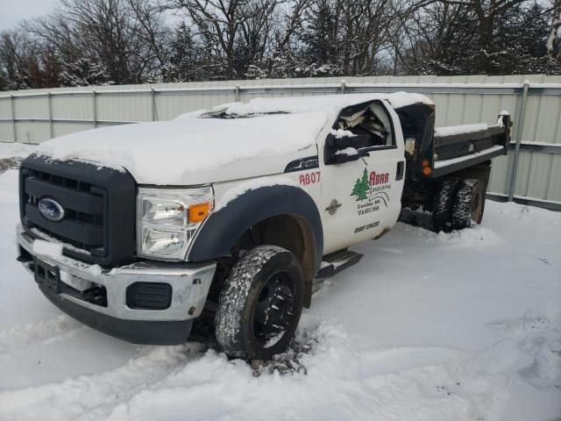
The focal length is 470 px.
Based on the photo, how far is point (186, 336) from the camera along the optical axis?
280 cm

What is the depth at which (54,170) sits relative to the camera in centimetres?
287

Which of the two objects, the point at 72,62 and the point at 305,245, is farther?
the point at 72,62

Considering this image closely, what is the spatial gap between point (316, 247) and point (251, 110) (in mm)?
1771

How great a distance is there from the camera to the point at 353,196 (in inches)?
157

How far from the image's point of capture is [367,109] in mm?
4477

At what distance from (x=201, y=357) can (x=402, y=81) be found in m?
8.09

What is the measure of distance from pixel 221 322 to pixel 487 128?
570 centimetres

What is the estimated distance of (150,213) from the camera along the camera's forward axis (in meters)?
2.68

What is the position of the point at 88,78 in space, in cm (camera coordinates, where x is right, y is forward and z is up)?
(-1205, 2959, 830)

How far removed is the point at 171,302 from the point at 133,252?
367 mm

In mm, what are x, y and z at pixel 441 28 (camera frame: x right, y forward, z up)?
(6420, 18781, 7260)

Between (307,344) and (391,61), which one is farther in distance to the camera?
(391,61)

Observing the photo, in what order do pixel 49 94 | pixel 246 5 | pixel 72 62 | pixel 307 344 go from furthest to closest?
pixel 72 62, pixel 246 5, pixel 49 94, pixel 307 344

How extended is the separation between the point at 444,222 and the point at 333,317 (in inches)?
120

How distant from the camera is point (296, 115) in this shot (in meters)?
3.83

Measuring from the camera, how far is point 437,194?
20.4 feet

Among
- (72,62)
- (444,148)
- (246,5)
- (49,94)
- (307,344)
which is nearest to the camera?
(307,344)

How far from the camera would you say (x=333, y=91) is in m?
10.5

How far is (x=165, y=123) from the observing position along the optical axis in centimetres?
393

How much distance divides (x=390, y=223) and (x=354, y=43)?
18.9 m

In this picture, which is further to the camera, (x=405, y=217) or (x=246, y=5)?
(x=246, y=5)

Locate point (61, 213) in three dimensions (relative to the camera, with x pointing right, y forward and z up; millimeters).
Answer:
(-1319, 2838, -19)
